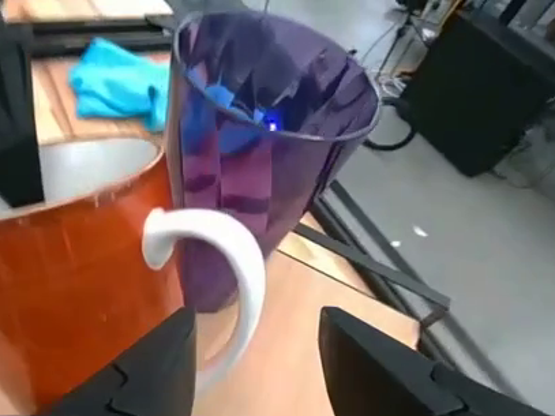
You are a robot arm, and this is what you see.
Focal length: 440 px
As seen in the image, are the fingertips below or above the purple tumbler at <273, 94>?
below

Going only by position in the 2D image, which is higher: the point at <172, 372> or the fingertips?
the fingertips

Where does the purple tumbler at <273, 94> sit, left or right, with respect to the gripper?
right

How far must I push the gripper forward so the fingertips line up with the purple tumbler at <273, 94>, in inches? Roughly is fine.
6 in

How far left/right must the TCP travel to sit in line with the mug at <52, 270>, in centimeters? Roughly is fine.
left by 6 cm

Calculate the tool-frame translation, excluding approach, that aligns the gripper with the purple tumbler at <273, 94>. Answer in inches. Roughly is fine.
right by 1 in / up by 2 in

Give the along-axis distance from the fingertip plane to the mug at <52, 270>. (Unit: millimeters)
33 mm

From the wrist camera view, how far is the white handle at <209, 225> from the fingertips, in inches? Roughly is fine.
2 in

